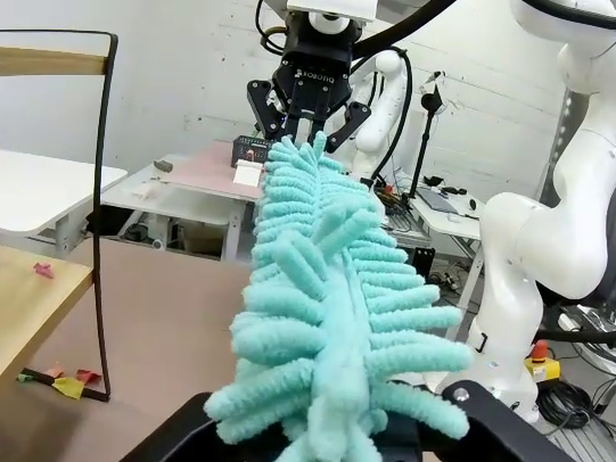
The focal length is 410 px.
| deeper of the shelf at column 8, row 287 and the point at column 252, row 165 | the point at column 252, row 165 |
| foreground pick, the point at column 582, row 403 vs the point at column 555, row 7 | the point at column 555, row 7 |
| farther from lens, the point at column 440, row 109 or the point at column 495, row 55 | the point at column 495, row 55 |
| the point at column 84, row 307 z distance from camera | 0.52 meters |
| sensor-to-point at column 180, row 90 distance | 3.06 meters |
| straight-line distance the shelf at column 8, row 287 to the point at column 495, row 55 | 3.69 meters |
